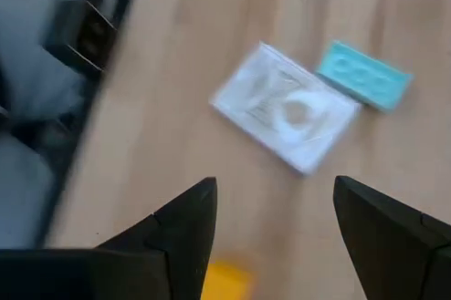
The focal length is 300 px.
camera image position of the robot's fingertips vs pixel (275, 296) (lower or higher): higher
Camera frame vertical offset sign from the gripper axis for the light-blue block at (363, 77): up
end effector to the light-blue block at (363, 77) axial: 12.7 cm
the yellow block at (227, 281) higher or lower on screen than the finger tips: lower
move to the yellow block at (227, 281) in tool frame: left by 2.3 cm; down by 10.1 cm; forward by 5.3 cm
